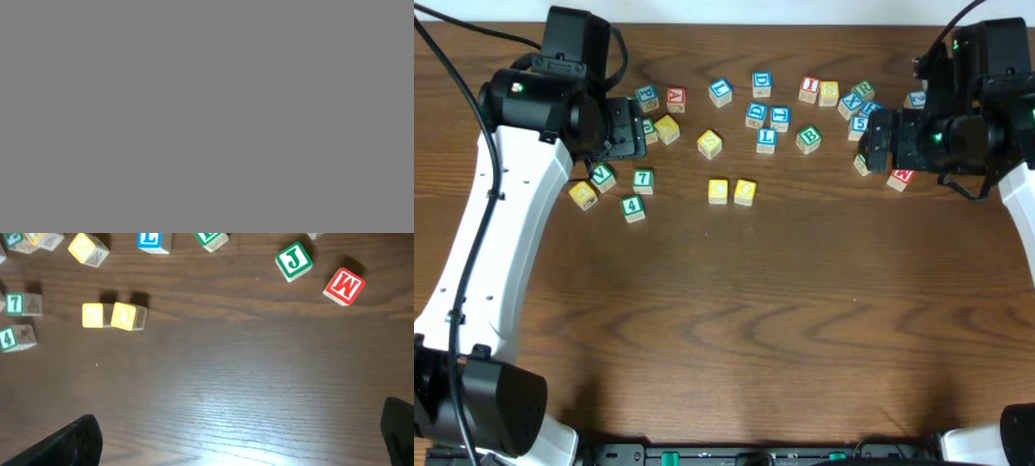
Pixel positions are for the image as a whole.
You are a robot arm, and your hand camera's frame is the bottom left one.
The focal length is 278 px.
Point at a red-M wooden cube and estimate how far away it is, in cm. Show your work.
Position in the image: (342, 285)
Edges: (334, 301), (353, 273)
Span in pixels = sqrt((353 - 334)^2 + (301 - 273)^2) = 34 px
Actual span ≈ 3.4 cm
Depth = focal length * actual span / span in pixels = 278 * 3.4 / 34 = 27.8 cm
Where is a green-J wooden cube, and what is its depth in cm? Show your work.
Position in the image: (293, 261)
Edges: (279, 270), (306, 253)
Span in pixels = sqrt((306 - 279)^2 + (270 - 253)^2) = 32 px
Actual span ≈ 3.3 cm
Depth = focal length * actual span / span in pixels = 278 * 3.3 / 32 = 28.7 cm
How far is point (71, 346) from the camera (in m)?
0.39
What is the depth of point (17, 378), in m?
0.41
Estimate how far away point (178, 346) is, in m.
0.36
